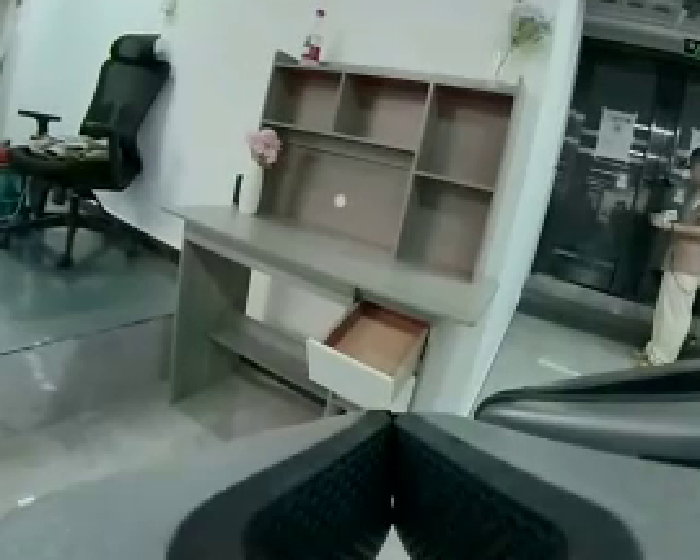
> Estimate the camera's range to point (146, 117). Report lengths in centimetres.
191.5 centimetres.
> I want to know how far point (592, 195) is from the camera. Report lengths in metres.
3.254 metres.
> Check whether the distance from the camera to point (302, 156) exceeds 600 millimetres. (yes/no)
Yes.
